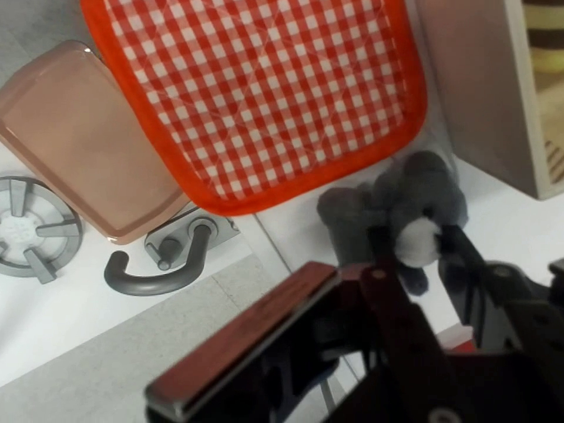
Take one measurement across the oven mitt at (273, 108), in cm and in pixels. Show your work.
True span ≈ 11.2 cm
Endpoints: (132, 108), (426, 108)
Span in the image = 426 - 132 = 294 px
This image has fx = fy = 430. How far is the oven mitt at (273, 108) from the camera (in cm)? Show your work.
Distance = focal length · true span / span in the image = 430 · 11.2 / 294 = 16.4 cm
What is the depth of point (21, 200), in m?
0.507
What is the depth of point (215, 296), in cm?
112.9
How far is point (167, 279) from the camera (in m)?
0.427
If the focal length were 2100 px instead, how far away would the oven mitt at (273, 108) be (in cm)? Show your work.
Distance = focal length · true span / span in the image = 2100 · 11.2 / 294 = 80.0 cm
